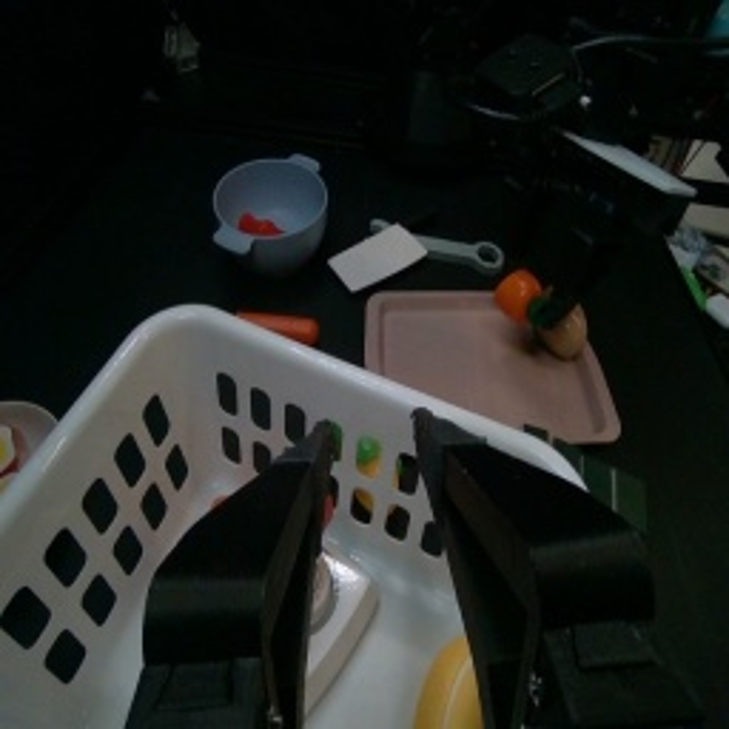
How far back from the lens is the point at (383,559)?
29.7 cm
How far back from the lens is the point at (340,687)?
26.4 cm
How far back from the lens is the point at (676,454)?
37.1 cm
How far back from the lens is the point at (7,414)?
32.9 cm
How far back from the lens is the point at (348,676)?
26.7 cm
How far back from the lens is the point at (627,451)?
36.9 cm
